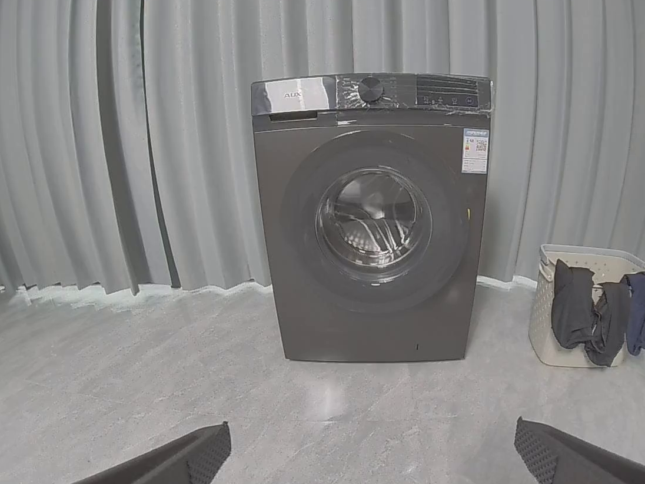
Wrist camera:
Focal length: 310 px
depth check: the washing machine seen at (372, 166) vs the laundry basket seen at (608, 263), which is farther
the laundry basket
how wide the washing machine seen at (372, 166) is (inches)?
22.7 inches
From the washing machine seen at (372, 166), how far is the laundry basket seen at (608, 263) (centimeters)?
93.0 centimeters
